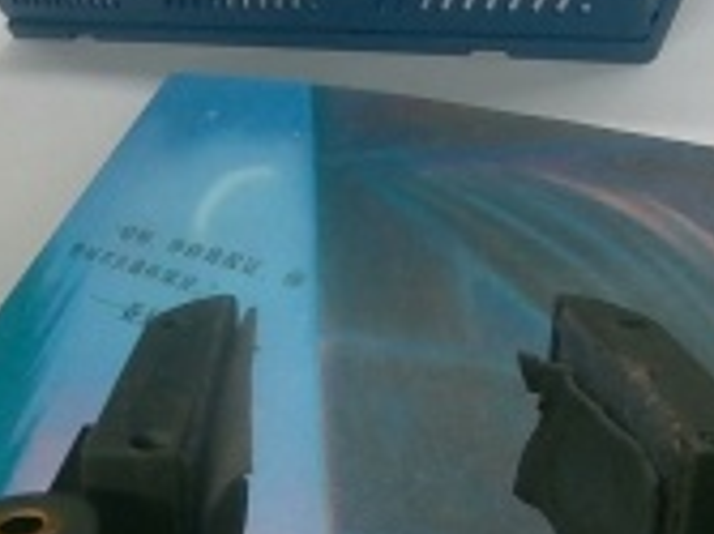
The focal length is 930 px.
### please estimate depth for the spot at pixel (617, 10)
8.8 inches.

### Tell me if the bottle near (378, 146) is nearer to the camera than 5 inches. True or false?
Bottle not found.

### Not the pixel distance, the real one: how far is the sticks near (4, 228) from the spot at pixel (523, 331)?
Sticks not found.

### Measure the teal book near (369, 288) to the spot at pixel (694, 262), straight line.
2.2 inches.

